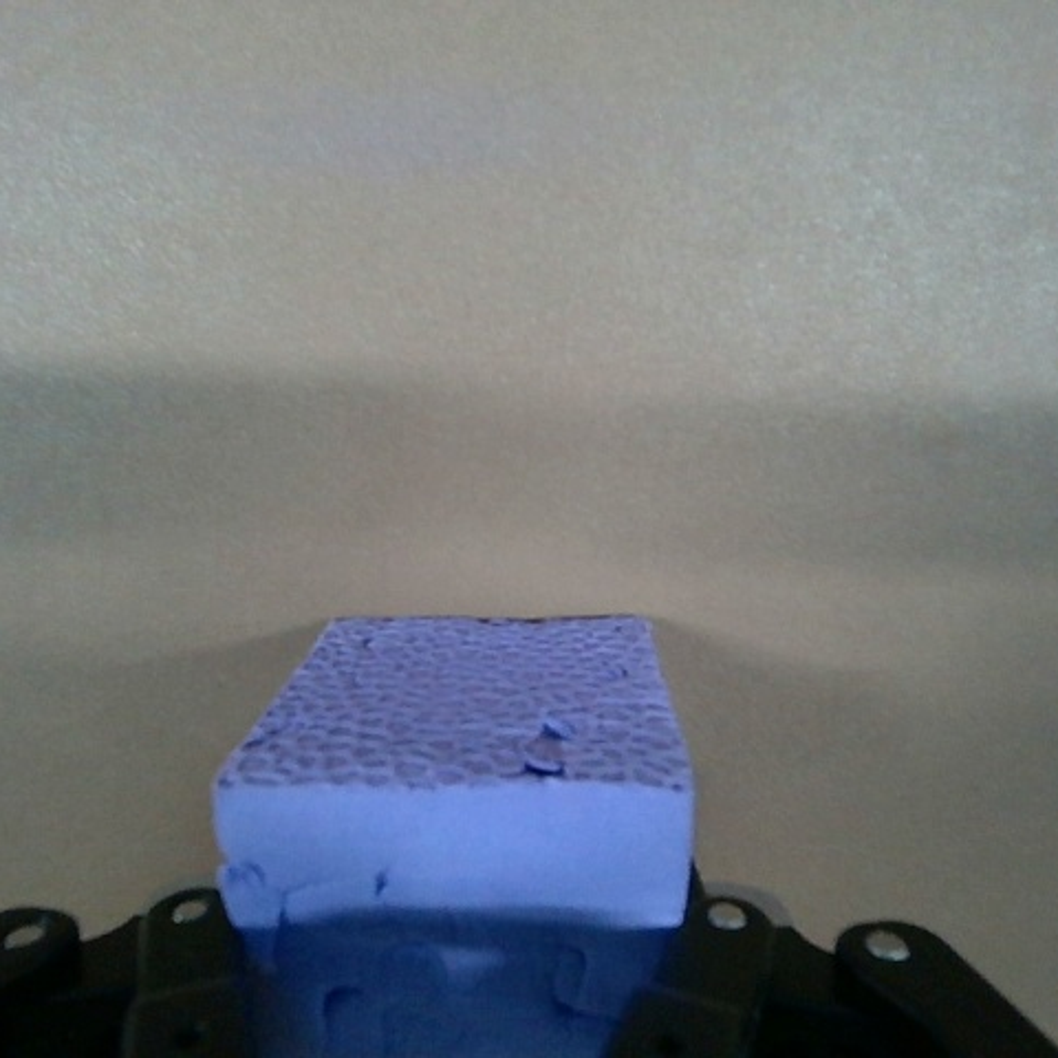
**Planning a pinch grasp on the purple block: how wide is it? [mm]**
58 mm

